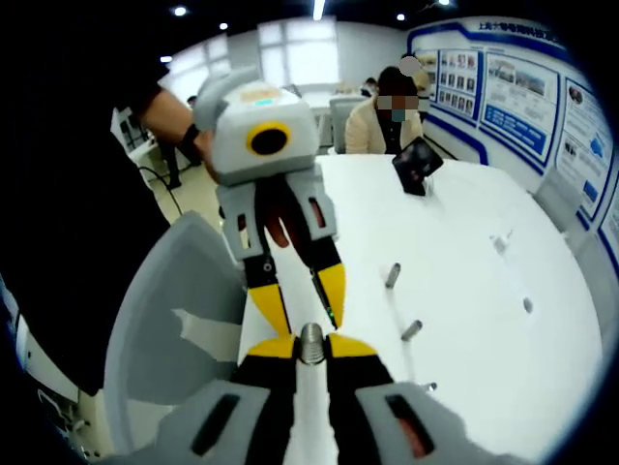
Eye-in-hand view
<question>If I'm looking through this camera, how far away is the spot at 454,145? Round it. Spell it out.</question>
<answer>two hundred thirty-one centimetres</answer>
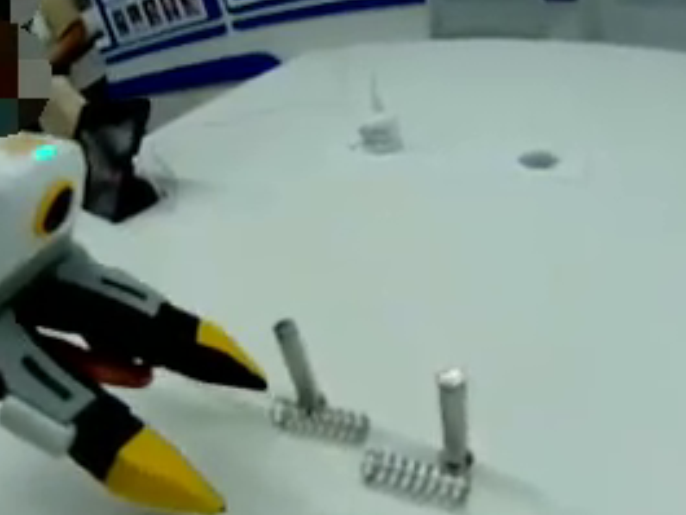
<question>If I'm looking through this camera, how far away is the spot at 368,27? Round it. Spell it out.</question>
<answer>two hundred thirty-eight centimetres</answer>
